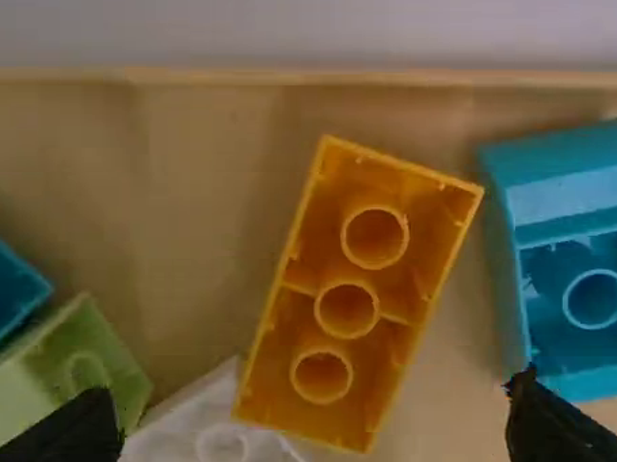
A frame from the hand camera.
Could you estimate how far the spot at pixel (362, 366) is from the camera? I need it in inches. 4.7 inches.
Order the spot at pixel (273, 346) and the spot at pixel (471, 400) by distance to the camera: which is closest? The spot at pixel (273, 346).
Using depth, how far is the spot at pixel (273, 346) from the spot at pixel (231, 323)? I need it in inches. 0.9 inches.
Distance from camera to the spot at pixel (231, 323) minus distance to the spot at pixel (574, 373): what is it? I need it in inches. 1.0 inches.
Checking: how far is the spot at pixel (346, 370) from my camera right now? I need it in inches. 4.6 inches.
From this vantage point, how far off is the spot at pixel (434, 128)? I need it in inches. 4.8 inches.
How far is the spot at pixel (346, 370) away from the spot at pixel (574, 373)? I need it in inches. 1.9 inches.
